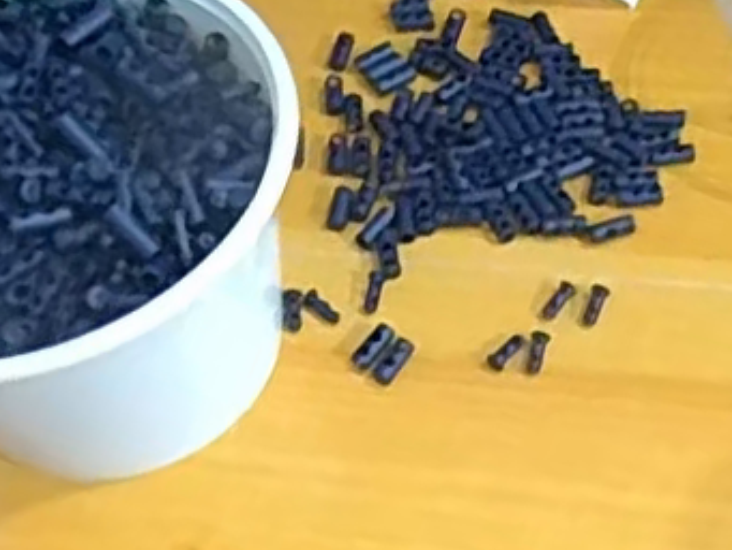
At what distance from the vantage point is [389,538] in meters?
0.408

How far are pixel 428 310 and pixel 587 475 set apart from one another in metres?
0.091

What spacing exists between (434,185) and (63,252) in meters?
0.172

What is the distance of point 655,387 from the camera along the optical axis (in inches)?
16.90

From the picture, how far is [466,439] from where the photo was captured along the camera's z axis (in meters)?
0.427

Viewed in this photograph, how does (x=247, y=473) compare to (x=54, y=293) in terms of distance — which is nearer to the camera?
(x=54, y=293)

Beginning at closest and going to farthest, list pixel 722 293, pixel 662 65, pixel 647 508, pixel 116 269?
pixel 116 269, pixel 647 508, pixel 722 293, pixel 662 65

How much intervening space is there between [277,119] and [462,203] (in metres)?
0.127

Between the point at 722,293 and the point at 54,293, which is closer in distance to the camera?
the point at 54,293

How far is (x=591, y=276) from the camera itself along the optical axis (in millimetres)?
457

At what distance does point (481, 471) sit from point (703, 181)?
0.513 ft

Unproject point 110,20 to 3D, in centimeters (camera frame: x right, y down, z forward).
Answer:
(-8.4, -8.5, 41.5)

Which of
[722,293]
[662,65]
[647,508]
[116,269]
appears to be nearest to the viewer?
[116,269]

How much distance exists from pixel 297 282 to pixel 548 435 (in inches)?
4.61

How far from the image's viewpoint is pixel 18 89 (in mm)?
388

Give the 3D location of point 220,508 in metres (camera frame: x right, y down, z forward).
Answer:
(-0.050, 0.081, 0.424)

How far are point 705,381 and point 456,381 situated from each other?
9.2cm

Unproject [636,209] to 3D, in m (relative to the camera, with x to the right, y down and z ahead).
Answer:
(0.109, -0.026, 0.474)

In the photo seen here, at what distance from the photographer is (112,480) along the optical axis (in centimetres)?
43.6

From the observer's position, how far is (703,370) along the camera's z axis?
43.1 cm

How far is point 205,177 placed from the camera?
367mm

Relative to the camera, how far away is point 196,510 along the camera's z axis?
0.424 meters
